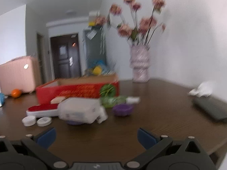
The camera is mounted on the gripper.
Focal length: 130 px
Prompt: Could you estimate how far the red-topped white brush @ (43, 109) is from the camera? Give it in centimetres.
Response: Approximately 34.4 cm

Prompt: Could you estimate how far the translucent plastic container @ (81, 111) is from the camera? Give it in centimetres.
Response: Approximately 25.6 cm

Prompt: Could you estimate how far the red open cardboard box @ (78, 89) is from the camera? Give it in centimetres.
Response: Approximately 44.5 cm

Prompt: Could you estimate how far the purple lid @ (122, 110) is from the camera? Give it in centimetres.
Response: Approximately 31.0 cm

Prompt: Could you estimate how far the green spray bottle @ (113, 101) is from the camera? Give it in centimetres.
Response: Approximately 38.0 cm

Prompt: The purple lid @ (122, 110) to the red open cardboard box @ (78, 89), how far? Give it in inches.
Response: Approximately 7.8 in

